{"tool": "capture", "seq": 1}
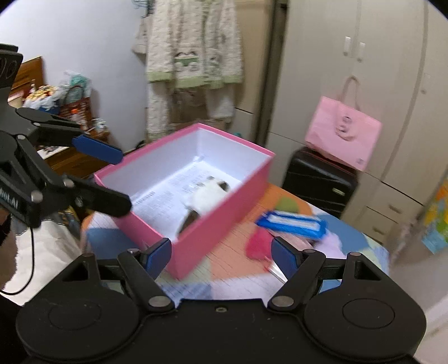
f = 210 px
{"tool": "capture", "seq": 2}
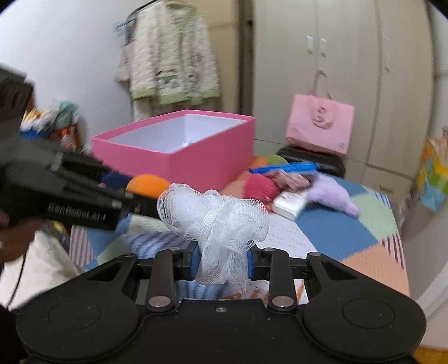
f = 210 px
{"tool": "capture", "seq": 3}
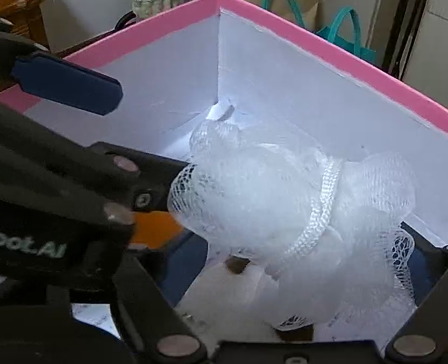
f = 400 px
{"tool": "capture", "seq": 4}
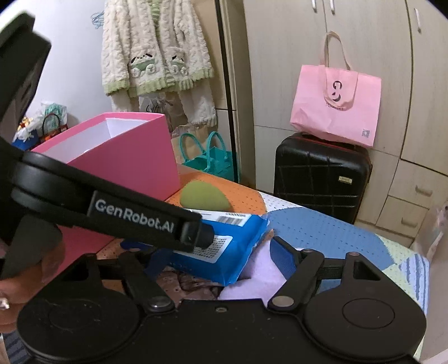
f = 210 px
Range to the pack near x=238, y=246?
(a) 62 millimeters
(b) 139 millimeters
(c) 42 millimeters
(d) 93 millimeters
b
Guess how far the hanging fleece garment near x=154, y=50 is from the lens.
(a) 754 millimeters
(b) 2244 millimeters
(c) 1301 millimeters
a
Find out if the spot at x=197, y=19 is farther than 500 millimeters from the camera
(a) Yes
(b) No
a
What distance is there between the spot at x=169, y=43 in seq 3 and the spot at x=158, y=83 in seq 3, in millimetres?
28 millimeters
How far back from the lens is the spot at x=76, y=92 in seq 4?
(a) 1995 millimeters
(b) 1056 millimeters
b
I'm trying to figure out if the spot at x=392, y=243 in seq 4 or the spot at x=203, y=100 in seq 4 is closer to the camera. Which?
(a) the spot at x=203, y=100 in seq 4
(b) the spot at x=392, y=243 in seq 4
b
